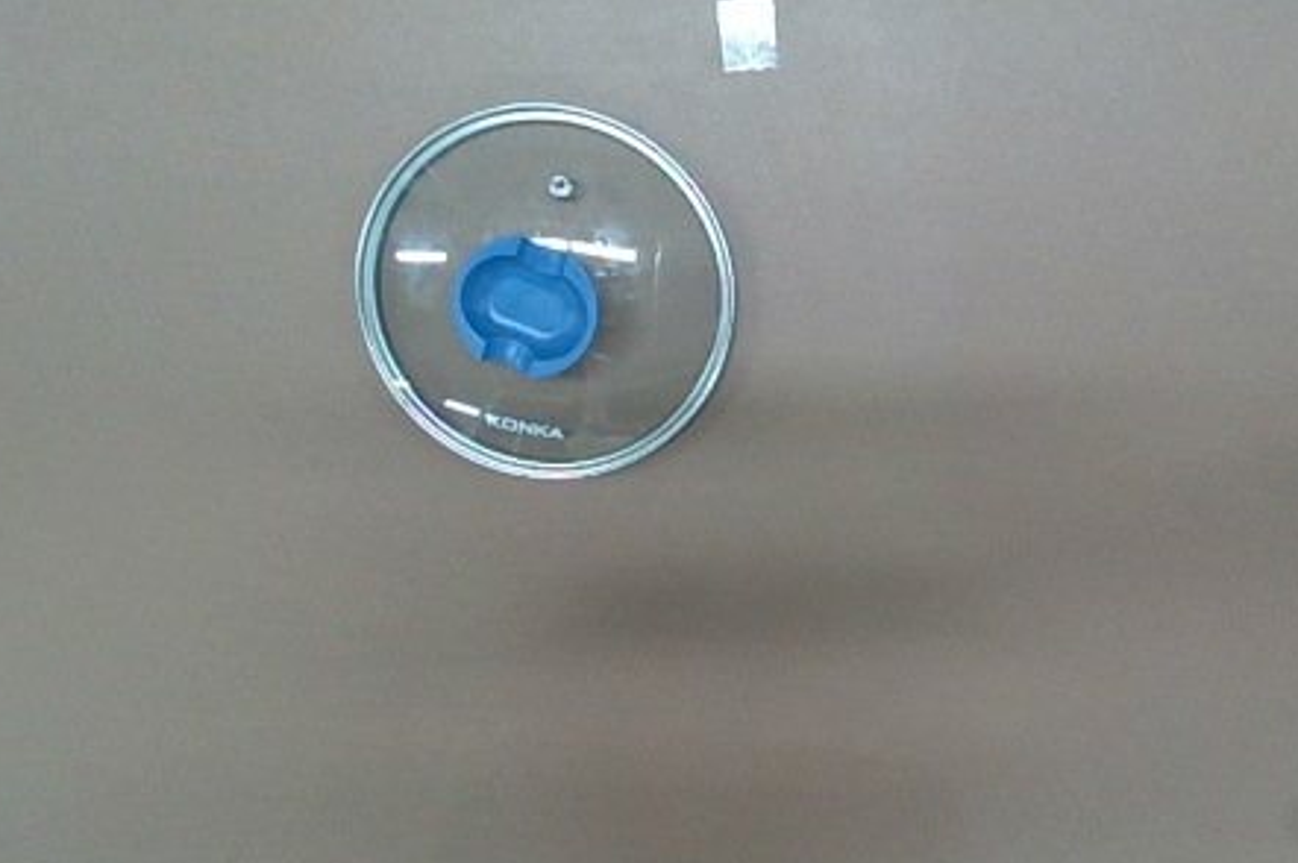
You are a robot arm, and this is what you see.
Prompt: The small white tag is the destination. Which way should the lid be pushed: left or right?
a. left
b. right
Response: b. right

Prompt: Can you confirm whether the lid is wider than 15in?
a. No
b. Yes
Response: a. No

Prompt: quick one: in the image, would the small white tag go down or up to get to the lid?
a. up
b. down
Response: b. down

